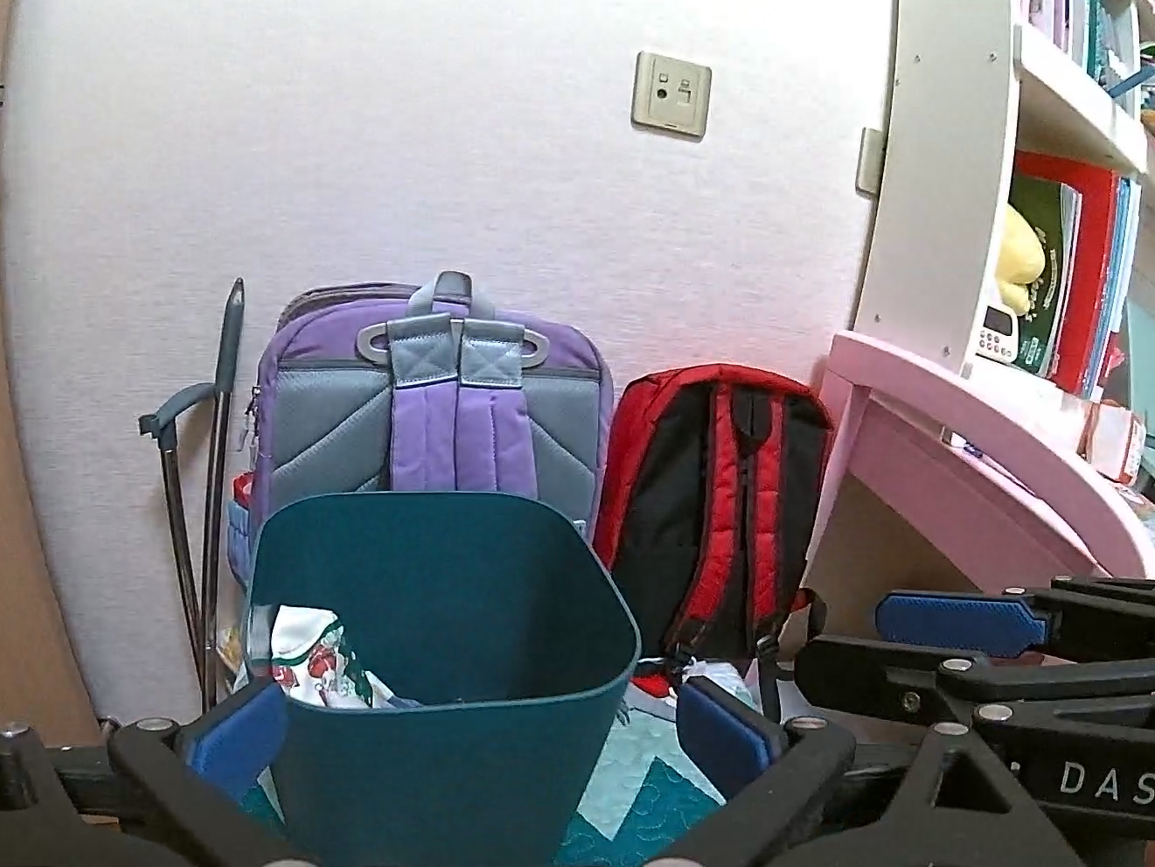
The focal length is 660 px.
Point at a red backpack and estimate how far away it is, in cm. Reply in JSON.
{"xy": [715, 456], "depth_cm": 68.8}
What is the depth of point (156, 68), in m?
0.486
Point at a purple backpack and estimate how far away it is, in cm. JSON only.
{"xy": [380, 385], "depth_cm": 51.2}
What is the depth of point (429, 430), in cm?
51.8
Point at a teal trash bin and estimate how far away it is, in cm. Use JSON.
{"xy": [477, 606], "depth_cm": 54.2}
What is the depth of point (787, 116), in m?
0.578
